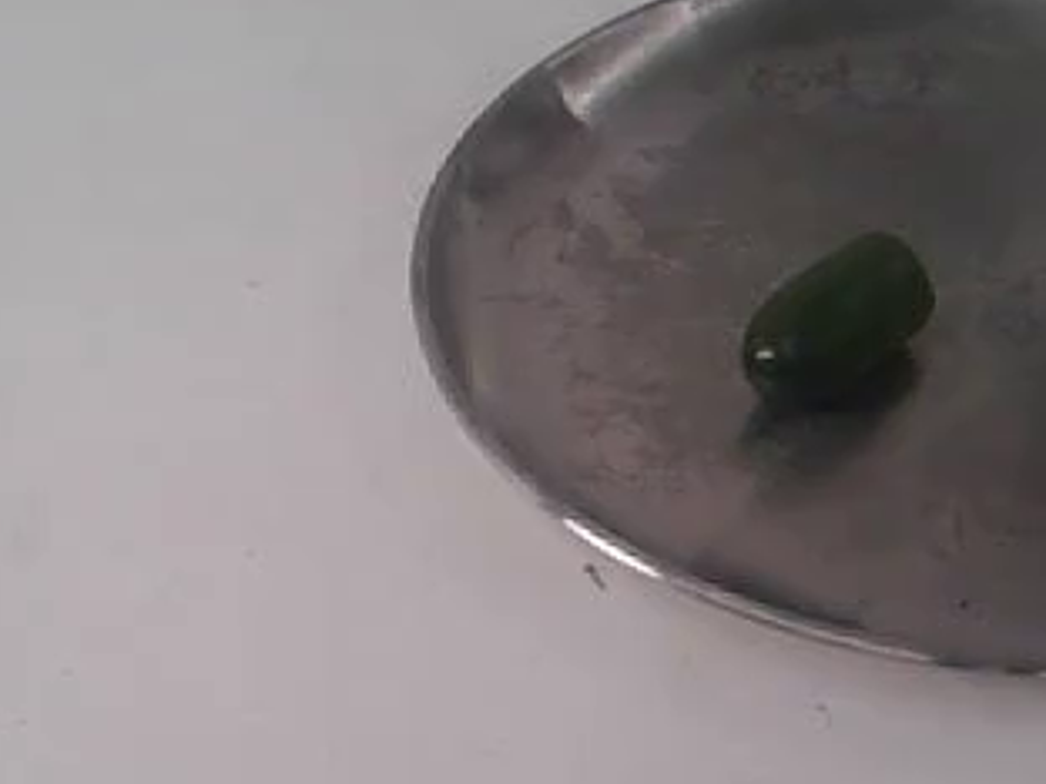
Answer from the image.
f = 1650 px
Q1. Is the vegetable wider than 6cm across? Write 1 for yes and 0 for no.
A1. 0

Q2. Tell me: right or left, which way does the vegetable have to move to be centred across the width of the photo?
A2. left

